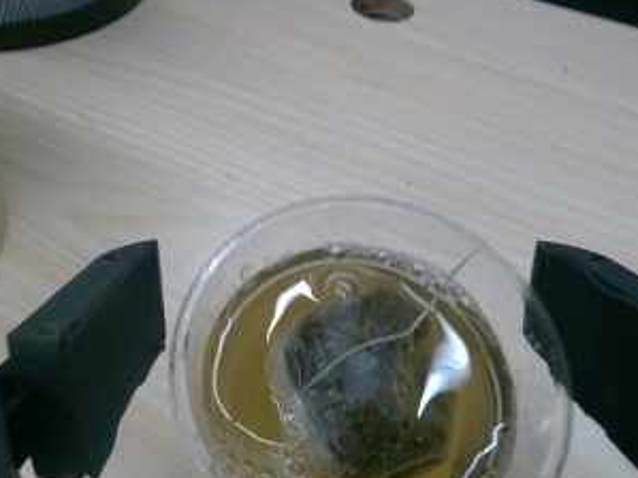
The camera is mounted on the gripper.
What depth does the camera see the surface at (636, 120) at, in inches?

It's about 11.5 in away.

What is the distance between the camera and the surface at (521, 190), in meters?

It's roughly 0.246 m from the lens.

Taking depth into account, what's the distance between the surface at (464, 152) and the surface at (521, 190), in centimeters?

Just about 3.7 cm.

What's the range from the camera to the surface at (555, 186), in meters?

0.251 m from the camera.

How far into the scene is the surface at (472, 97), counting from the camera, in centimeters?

Maybe 29.3 cm.

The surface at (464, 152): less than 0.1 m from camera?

Nope

